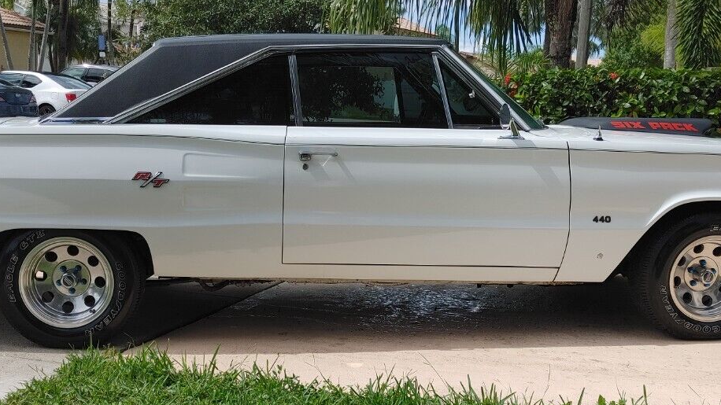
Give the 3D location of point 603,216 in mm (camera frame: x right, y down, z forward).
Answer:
(1276, 76, 5240)

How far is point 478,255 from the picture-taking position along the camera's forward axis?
5.21m

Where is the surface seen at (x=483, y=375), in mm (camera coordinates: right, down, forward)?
(591, 832, 4741)

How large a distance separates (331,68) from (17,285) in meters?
2.00

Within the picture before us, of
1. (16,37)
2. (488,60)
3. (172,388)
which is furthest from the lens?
(16,37)

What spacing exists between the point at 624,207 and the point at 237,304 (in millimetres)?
2458

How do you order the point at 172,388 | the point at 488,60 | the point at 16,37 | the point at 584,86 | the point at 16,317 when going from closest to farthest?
1. the point at 172,388
2. the point at 16,317
3. the point at 584,86
4. the point at 488,60
5. the point at 16,37

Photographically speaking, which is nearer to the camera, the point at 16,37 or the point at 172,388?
the point at 172,388

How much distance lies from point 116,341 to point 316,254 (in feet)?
3.89

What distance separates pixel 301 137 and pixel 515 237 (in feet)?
4.04

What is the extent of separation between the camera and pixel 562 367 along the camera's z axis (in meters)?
4.92

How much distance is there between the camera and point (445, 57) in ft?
17.7

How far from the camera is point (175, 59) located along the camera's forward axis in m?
5.25

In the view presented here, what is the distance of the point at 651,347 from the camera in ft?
17.6

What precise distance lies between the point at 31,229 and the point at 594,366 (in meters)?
2.94

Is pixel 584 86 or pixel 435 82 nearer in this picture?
pixel 435 82

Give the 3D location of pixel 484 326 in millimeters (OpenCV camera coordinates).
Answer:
(722, 726, 5769)

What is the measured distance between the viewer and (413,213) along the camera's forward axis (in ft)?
16.8

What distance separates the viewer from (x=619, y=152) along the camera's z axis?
5258 millimetres

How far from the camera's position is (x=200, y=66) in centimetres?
524

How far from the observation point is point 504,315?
6052 mm

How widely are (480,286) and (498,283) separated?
154cm

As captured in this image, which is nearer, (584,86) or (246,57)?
(246,57)
